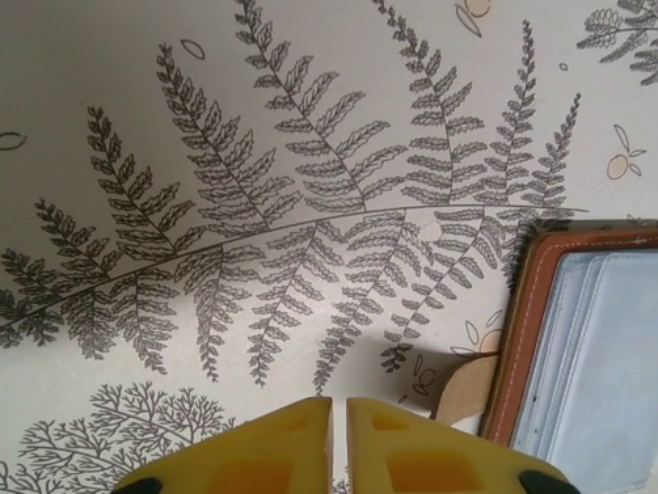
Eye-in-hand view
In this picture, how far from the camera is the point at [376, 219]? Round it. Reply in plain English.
13cm or so.
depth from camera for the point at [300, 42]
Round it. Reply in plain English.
The depth is 11cm.
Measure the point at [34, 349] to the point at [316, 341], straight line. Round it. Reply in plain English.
Approximately 7cm.
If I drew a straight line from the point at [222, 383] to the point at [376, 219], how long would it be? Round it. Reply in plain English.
My estimate is 6cm.
